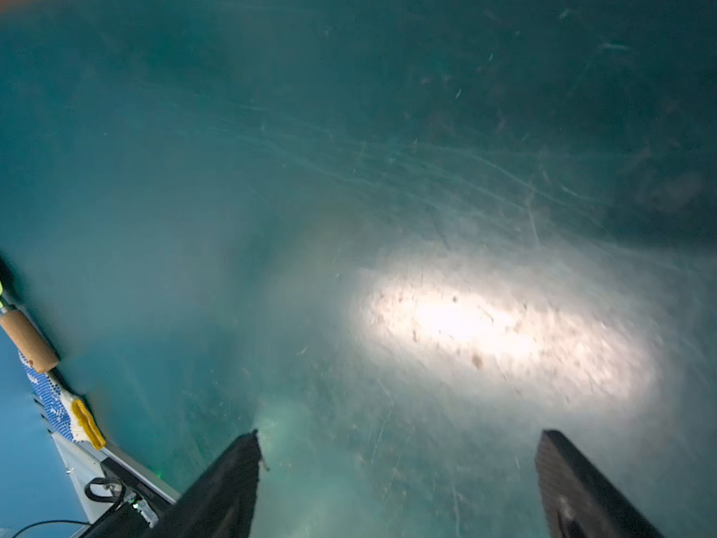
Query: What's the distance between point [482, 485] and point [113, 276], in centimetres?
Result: 32.0 cm
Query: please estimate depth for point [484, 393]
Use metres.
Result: 0.165 m
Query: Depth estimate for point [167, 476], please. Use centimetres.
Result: 43.8 cm
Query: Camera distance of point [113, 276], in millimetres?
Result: 329 mm
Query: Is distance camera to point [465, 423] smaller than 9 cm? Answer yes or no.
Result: No
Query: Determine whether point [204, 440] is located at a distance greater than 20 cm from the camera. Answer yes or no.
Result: Yes
